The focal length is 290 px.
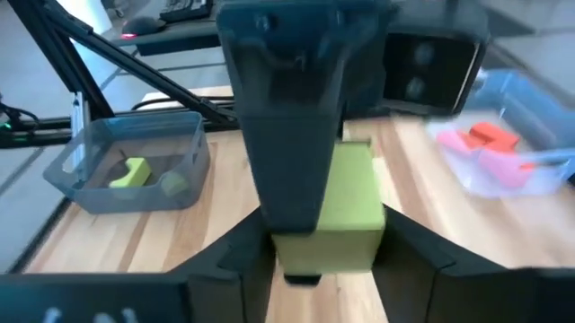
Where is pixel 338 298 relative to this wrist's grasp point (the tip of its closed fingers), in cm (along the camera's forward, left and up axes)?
(20.2, -4.1, -12.5)

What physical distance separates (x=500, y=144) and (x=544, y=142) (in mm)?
66

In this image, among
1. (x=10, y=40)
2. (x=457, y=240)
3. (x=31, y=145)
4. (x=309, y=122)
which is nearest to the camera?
(x=309, y=122)

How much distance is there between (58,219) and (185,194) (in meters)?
0.203

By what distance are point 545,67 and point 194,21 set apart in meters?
2.703

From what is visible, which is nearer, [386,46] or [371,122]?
[386,46]

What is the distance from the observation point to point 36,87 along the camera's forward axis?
2.541 meters

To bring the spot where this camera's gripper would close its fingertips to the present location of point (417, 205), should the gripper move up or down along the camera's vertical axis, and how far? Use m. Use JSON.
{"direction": "down", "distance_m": 0.035}

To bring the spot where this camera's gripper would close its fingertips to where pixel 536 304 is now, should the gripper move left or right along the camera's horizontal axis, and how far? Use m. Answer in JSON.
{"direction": "right", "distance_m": 0.021}

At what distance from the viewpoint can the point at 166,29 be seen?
83.6cm

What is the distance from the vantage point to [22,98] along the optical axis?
2405 millimetres

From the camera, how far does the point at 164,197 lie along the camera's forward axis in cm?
40.1

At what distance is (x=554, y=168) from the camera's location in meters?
0.348

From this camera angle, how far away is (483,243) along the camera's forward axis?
13.40 inches

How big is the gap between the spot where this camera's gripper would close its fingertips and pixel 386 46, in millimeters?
89

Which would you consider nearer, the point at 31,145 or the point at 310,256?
the point at 310,256

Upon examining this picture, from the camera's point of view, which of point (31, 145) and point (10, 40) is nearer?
point (31, 145)

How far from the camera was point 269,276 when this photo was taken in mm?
89

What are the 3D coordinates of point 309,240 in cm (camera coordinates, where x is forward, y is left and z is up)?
(8.2, -0.5, -2.1)

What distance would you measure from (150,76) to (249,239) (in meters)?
0.497

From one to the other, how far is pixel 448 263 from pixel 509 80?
54.0cm

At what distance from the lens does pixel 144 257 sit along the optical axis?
14.59 inches

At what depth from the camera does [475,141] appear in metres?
0.450

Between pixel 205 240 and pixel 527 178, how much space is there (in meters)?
0.416

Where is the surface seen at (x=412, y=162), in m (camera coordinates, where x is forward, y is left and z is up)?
(0.448, -0.188, 0.003)

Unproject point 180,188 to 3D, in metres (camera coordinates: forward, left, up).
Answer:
(0.400, 0.152, -0.033)

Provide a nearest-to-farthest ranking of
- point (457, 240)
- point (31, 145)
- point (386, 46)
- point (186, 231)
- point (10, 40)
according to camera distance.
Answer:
point (386, 46)
point (457, 240)
point (186, 231)
point (31, 145)
point (10, 40)
